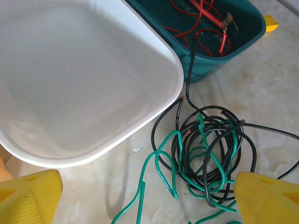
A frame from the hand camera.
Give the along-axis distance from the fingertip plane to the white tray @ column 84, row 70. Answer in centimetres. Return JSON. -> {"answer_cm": 15.7}
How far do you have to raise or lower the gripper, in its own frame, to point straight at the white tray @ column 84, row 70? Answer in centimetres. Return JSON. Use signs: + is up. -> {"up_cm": 2.1}
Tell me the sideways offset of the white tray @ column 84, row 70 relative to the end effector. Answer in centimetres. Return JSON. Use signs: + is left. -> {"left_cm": 7.9}
